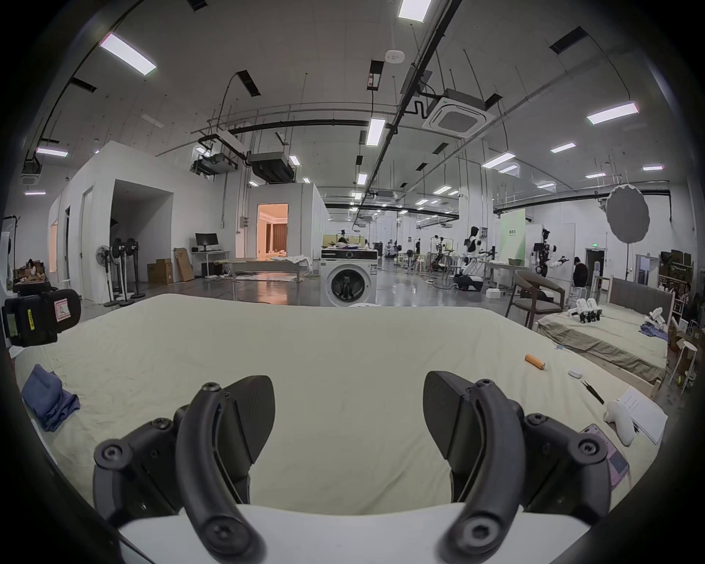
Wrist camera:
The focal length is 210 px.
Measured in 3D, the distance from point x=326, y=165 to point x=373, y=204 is 2.86 metres.
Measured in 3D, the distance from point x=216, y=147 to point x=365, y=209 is 5.91 metres.
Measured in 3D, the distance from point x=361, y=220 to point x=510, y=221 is 5.42 metres.
